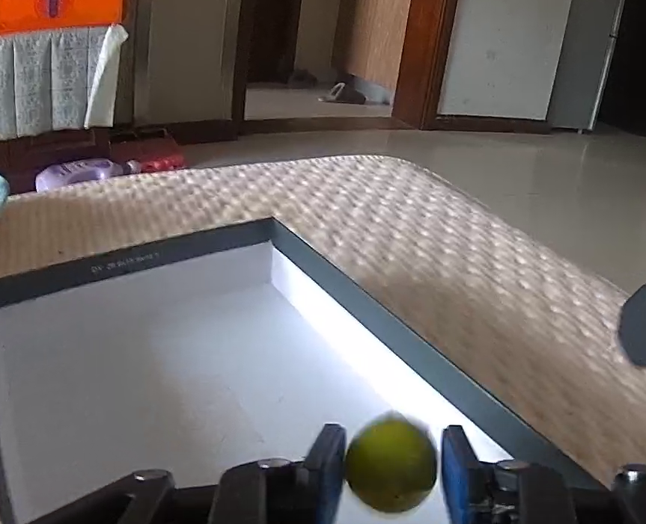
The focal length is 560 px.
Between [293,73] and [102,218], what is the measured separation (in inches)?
127.00

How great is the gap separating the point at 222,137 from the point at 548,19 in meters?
1.86

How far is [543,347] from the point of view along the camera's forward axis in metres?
0.30

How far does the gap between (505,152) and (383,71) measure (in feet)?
3.01

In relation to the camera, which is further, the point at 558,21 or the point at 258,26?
the point at 258,26

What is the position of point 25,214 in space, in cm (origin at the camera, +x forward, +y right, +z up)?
(40.4, -24.0, 4.1)

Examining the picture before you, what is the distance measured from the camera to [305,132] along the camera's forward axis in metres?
2.50

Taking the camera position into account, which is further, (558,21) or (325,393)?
(558,21)

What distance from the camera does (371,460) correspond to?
0.401ft

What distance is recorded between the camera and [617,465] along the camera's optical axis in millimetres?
222

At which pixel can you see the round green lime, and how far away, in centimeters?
(391, 471), 12.0 centimeters

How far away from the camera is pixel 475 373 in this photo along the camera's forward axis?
0.927 feet

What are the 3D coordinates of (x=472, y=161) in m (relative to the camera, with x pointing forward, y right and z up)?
(2.411, 0.658, 0.456)

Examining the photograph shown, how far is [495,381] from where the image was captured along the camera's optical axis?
10.89 inches

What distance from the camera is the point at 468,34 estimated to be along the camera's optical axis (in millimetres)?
2519

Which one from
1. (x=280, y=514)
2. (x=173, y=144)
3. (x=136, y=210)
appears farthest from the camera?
(x=173, y=144)

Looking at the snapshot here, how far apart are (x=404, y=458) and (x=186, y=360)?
0.556ft

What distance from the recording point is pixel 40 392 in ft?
0.77

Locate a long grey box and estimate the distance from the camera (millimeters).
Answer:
[21, 400], 228 millimeters
